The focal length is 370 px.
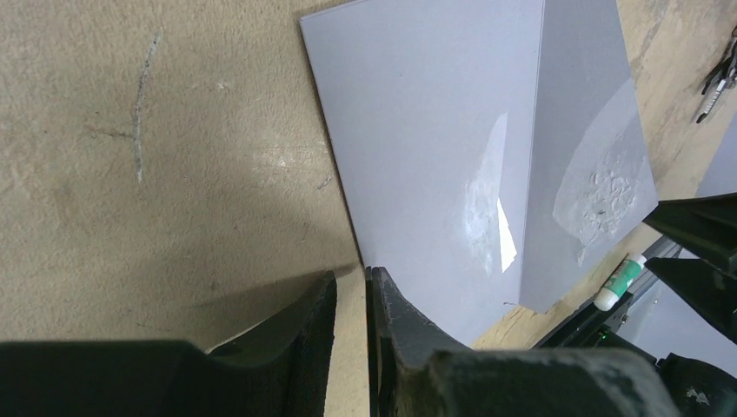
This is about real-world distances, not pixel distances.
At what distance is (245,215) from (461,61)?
97mm

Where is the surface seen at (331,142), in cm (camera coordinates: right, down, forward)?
(-1.4, -2.3, 12.3)

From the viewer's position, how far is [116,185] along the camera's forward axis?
0.300ft

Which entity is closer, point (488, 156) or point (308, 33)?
point (308, 33)

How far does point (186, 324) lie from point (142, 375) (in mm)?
98

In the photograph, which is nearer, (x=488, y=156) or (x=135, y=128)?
(x=135, y=128)

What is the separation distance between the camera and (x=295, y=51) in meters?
0.10

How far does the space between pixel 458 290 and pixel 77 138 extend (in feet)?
0.60

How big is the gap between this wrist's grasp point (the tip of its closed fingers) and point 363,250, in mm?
10

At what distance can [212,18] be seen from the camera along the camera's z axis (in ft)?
0.29

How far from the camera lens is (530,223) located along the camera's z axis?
224 millimetres

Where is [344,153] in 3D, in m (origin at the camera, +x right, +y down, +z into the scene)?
(-0.010, -0.020, 0.128)

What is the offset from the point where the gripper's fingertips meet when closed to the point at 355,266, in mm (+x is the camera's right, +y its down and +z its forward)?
(0, -2, 8)

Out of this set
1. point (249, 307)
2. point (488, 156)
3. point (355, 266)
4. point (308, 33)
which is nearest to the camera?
point (308, 33)

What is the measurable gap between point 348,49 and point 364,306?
0.11 m

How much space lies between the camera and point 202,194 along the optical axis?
0.10 metres

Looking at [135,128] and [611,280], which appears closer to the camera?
[135,128]

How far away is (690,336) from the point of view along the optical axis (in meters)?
0.63

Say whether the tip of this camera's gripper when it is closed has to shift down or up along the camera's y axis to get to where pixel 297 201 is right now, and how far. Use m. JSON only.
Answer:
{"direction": "up", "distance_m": 0.028}

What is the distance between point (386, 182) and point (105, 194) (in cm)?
8.9

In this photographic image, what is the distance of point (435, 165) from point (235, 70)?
8.8cm

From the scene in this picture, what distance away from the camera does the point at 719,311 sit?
29.8 centimetres

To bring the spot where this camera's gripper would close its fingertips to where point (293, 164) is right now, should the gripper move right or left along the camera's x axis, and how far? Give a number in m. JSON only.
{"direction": "left", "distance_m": 0.018}

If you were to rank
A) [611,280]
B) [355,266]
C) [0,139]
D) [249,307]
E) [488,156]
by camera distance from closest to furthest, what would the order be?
1. [0,139]
2. [249,307]
3. [355,266]
4. [488,156]
5. [611,280]

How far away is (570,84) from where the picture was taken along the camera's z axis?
18.4 centimetres

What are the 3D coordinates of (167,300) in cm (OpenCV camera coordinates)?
(-6.2, 2.7, 11.1)

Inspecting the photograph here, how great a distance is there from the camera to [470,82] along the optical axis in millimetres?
150
